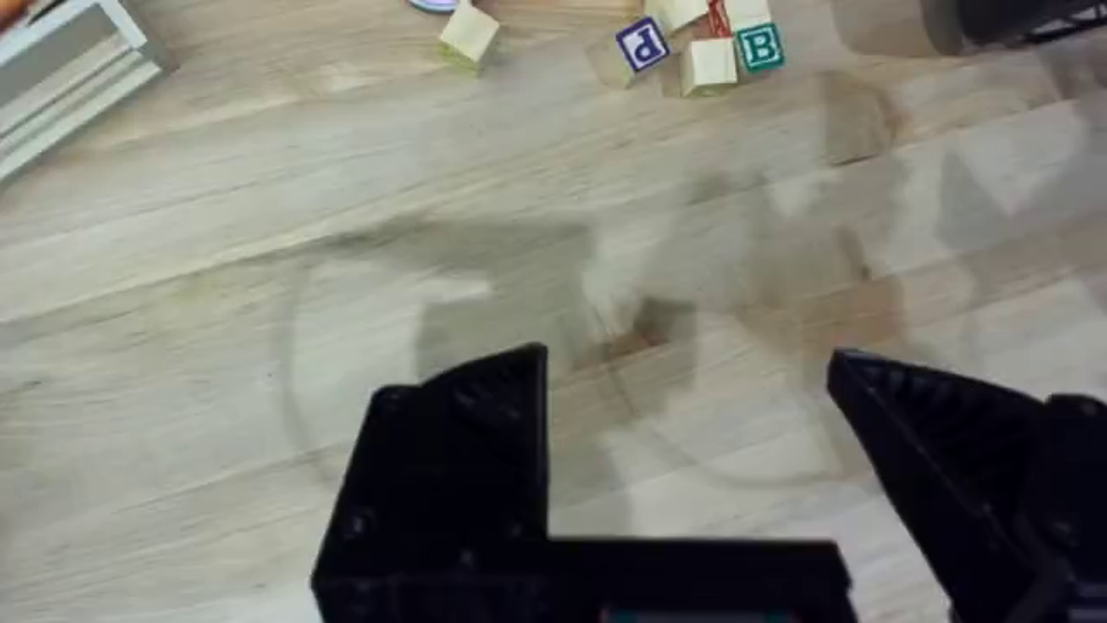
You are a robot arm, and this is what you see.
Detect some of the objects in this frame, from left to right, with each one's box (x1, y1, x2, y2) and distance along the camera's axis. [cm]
white tray: [0, 0, 173, 183], 40.5 cm
wooden alphabet block: [439, 0, 500, 73], 41.1 cm
wooden alphabet block: [588, 16, 671, 88], 45.4 cm
wooden alphabet block: [680, 38, 739, 97], 43.0 cm
wooden alphabet block: [723, 0, 785, 80], 43.4 cm

